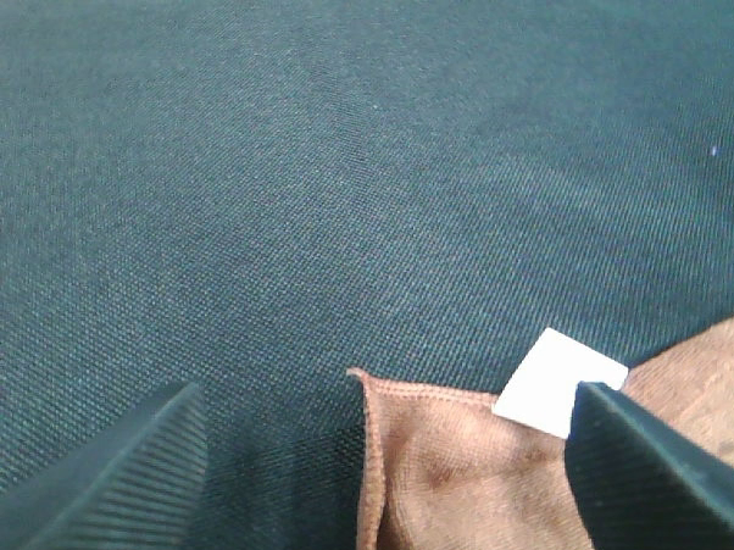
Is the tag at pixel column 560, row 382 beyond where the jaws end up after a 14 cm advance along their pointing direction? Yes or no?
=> no
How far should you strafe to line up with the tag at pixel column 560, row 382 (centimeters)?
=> right by 5.5 cm
